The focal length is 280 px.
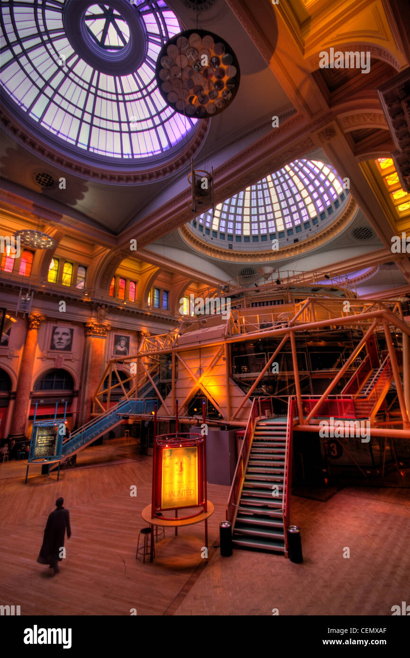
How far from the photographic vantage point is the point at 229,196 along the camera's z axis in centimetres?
1780

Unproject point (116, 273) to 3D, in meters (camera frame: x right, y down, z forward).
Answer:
(-8.74, -5.48, 27.45)

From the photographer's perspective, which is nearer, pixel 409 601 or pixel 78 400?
pixel 409 601

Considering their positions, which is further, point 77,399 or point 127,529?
point 77,399

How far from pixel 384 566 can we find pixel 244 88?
1731cm

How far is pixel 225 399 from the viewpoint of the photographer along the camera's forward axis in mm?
13086

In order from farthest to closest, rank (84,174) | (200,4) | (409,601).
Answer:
(84,174)
(200,4)
(409,601)

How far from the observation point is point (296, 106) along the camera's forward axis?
1133cm

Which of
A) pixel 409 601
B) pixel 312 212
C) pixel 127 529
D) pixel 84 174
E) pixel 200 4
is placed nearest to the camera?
pixel 409 601

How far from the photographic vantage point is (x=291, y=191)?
1267 inches

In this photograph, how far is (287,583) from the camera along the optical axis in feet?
17.3

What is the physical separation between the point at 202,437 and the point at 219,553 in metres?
2.60

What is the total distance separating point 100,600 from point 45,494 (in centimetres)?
754

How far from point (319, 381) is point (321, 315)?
4.50 metres

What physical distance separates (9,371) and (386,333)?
2191 cm

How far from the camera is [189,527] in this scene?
8.21 m

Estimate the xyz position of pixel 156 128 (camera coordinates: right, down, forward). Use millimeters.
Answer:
(-3332, -13800, 19141)

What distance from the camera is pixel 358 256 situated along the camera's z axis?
24.0 metres

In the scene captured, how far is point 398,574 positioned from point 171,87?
497 inches

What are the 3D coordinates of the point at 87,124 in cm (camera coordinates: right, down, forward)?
(-772, -1350, 1838)

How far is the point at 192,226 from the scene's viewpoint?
2917 cm

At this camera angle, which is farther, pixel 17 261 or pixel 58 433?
pixel 17 261

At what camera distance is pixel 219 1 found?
379 inches
